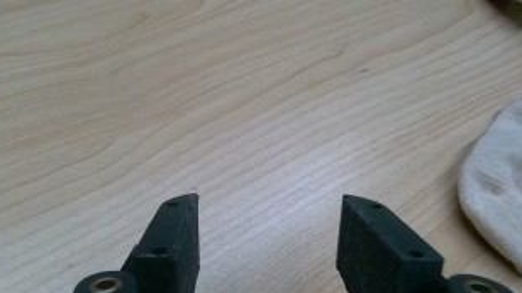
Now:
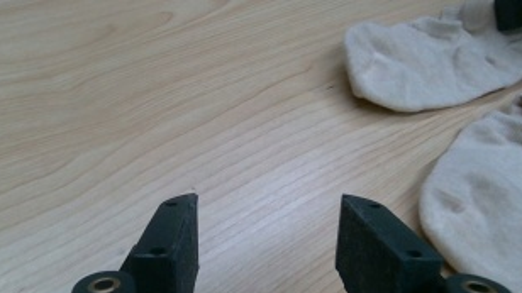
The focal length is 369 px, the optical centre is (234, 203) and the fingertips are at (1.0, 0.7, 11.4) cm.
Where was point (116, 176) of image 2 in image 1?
[154, 159]
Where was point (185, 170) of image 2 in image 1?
[222, 152]
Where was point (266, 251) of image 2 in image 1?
[304, 231]
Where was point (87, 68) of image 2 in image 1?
[122, 55]
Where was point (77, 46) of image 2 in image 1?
[111, 34]
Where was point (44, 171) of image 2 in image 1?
[85, 155]
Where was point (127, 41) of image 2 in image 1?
[160, 28]
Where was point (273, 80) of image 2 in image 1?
[305, 64]
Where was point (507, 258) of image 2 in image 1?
out of view
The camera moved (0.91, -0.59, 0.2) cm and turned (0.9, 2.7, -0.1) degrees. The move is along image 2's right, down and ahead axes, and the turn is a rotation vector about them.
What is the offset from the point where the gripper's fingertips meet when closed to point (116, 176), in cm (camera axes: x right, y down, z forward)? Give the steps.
Match in image 1: (154, 159)
Lens distortion: small
With the camera's turn undone = (154, 159) rotated by (-0.9, -2.7, 0.1) degrees = (136, 164)
Parallax in x = 136 - 116 = 20 px
Pixels from centre = 136 - 234 = -98 px
Depth = (focal length × move right - pixels from centre × move ahead) / parallax = (369 × 0.91 - (-98) × 0.2) / 20 = (335.79 - (-19.6)) / 20 = 355.39 / 20 = 17.8 cm
Right of the camera = (x - centre x) × depth / focal length = (116 - 234) × 17.8 / 369 = -5.7 cm
Down from the camera = (y - centre y) × depth / focal length = (176 - 203) × 17.8 / 369 = -1.3 cm
Offset = (right, down, depth) - fingertips = (-5.7, -1.3, 17.8) - (1.0, 0.7, 11.4) = (-6.7, -2.0, 6.4) cm
Would closing now pinch that exact spot? no
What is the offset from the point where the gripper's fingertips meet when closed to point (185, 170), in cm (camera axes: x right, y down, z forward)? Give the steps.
Match in image 1: (222, 152)
Lens distortion: small
With the camera's turn undone = (222, 152) rotated by (-0.9, -2.7, 0.1) degrees = (205, 158)
Parallax in x = 205 - 185 = 20 px
Pixels from centre = 205 - 234 = -29 px
Depth = (focal length × move right - pixels from centre × move ahead) / parallax = (369 × 0.91 - (-29) × 0.2) / 20 = (335.79 - (-5.8)) / 20 = 341.59 / 20 = 17.1 cm
Right of the camera = (x - centre x) × depth / focal length = (185 - 234) × 17.1 / 369 = -2.3 cm
Down from the camera = (y - centre y) × depth / focal length = (170 - 203) × 17.1 / 369 = -1.5 cm
Offset = (right, down, depth) - fingertips = (-2.3, -1.5, 17.1) - (1.0, 0.7, 11.4) = (-3.3, -2.2, 5.7) cm
Would closing now pinch that exact spot? no
